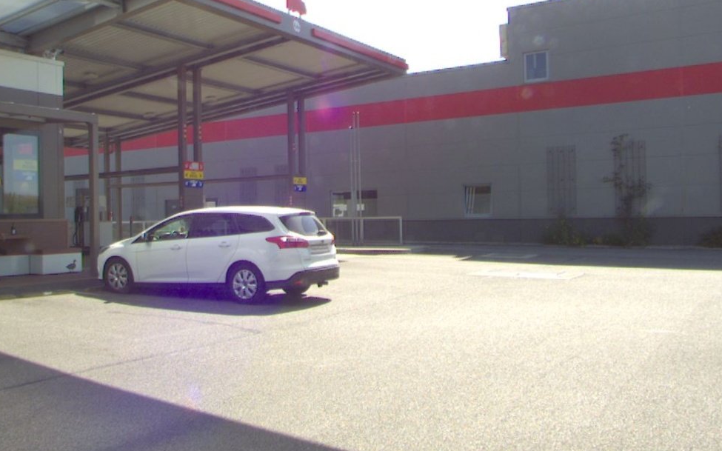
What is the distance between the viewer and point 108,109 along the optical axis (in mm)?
27868

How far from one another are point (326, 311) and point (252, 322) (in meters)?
1.47

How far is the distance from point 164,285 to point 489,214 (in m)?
20.7

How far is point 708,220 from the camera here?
26.9 metres

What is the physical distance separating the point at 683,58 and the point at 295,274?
21.2m

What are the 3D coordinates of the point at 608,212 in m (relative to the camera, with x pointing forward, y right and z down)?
(28.46, 8.95, -0.51)

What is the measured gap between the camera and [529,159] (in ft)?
97.6

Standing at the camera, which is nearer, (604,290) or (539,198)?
(604,290)

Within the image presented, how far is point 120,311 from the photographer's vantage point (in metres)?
10.2

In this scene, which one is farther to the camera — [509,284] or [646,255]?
[646,255]

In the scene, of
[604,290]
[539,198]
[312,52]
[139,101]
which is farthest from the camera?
[539,198]

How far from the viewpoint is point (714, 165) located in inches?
1058

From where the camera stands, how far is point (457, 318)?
1050cm

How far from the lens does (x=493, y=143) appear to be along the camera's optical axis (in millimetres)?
30379

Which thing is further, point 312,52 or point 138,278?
point 312,52

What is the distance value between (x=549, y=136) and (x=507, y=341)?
71.6 ft

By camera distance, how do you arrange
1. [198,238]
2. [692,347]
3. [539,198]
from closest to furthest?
1. [692,347]
2. [198,238]
3. [539,198]

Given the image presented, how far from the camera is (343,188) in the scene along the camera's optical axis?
3362cm

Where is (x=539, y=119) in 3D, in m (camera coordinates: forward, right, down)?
(29.53, 6.81, -3.98)

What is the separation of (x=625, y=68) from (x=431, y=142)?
25.5ft

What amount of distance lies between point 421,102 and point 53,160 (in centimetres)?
1974

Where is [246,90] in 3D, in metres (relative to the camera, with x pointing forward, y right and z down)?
(27.20, -4.35, -4.94)

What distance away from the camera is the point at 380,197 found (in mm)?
32769
